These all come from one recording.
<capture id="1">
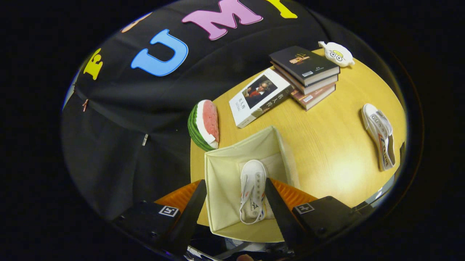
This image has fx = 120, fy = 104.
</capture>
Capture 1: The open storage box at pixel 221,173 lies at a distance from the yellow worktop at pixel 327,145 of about 331 mm.
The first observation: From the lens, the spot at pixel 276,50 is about 512 mm away.
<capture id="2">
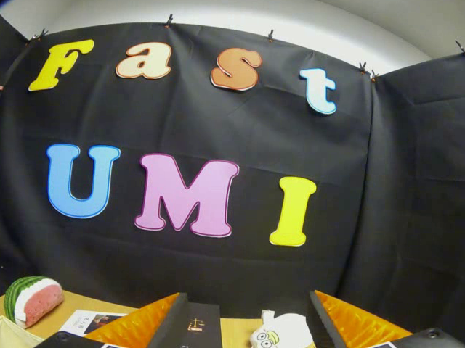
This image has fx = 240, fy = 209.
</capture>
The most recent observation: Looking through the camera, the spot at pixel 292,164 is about 942 mm away.
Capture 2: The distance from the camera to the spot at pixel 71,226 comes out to 756 mm.
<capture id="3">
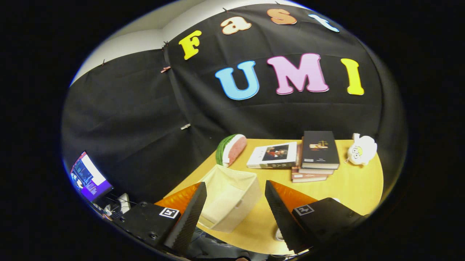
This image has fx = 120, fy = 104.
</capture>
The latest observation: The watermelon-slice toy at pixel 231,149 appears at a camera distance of 700 mm.
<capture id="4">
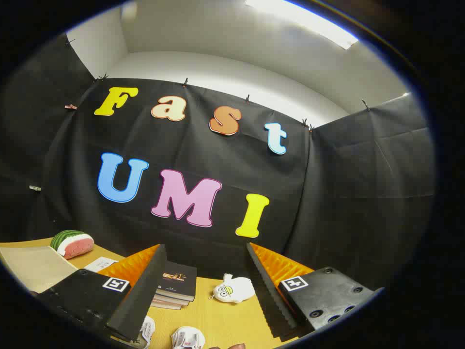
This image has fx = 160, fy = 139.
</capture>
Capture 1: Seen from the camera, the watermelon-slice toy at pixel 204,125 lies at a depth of 484 mm.
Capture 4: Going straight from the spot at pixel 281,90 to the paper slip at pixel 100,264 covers 2118 mm.
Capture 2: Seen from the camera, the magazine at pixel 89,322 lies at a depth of 451 mm.
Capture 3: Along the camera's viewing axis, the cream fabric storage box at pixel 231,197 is 472 mm out.
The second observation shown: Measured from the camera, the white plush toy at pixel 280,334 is 478 mm away.
